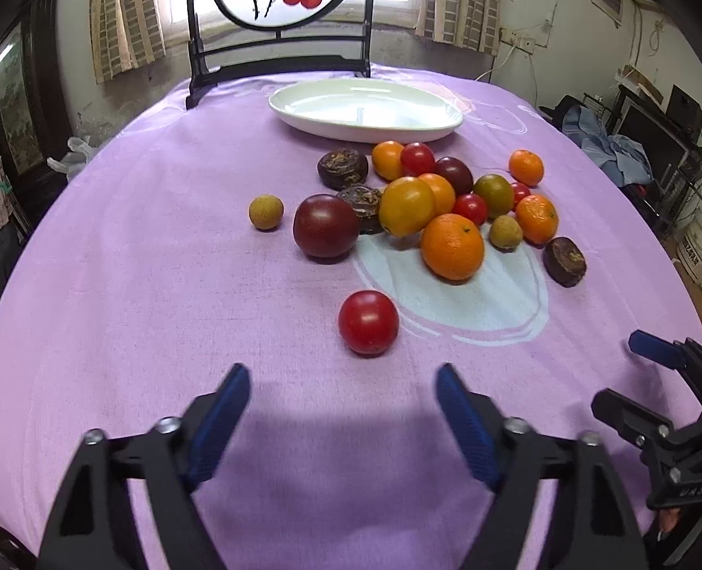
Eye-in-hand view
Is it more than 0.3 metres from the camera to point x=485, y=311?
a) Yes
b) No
b) No
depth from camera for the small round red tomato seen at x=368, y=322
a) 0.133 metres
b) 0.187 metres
a) 0.133 metres
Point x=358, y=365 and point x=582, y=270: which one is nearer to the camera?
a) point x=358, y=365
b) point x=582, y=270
a) point x=358, y=365
